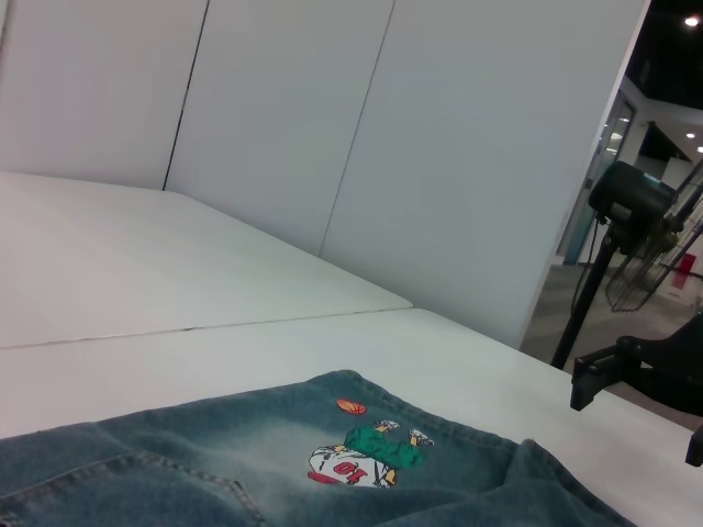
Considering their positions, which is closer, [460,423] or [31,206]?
[460,423]

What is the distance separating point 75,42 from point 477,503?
0.97m

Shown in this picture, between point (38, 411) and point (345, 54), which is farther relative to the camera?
point (345, 54)

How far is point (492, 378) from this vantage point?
31.14 inches

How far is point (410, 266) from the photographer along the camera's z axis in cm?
111.6

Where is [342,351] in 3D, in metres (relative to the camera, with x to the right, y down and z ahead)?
(-0.002, 0.092, 0.721)

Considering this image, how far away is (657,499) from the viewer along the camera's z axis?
0.59 metres

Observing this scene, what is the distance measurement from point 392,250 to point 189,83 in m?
0.54

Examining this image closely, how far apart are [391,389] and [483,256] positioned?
455 millimetres

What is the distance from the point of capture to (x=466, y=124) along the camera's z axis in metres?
1.06

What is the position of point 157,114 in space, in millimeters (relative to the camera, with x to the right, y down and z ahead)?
(-351, -288, 1268)

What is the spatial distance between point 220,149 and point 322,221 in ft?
0.87

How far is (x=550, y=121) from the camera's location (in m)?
1.00

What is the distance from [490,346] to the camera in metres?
0.93

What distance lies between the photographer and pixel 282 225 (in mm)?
1238

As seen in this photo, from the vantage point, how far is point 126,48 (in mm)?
1162

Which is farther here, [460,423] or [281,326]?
[281,326]
